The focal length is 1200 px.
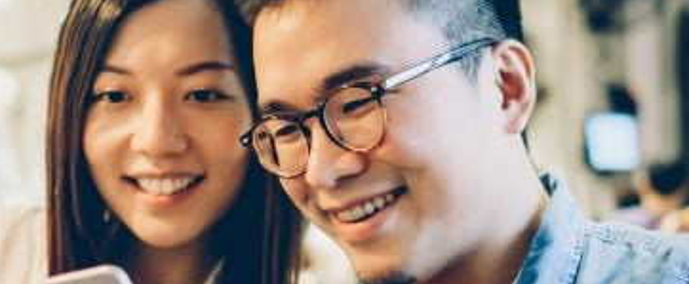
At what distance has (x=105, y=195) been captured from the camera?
150 cm

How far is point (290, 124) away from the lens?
118 cm

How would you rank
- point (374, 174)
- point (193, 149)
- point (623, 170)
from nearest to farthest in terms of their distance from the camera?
point (374, 174) < point (193, 149) < point (623, 170)

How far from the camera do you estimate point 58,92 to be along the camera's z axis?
4.96ft

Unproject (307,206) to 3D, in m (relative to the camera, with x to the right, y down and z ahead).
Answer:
(-0.04, 0.07, 1.22)

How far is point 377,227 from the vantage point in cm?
114

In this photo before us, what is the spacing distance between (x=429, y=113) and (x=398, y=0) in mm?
117

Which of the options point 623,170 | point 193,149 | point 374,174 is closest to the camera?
point 374,174

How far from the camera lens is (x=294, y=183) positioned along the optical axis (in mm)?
1225

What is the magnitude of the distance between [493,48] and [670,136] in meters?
8.74

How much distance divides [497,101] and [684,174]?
5594mm

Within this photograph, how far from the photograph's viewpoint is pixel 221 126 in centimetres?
144

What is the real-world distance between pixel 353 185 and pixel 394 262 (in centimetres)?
8

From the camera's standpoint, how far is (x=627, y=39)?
9.59m

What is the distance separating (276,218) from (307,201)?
1.07 feet

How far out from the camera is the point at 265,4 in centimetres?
122

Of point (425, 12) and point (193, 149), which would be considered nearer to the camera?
point (425, 12)

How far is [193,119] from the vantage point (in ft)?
4.73

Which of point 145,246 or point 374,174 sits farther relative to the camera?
point 145,246

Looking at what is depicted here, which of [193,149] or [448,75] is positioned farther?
[193,149]

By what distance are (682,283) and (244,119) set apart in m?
0.58

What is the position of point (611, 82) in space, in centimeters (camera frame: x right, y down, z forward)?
(210, -46, 959)

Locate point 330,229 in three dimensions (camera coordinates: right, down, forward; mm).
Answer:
(-14, 87, 1186)
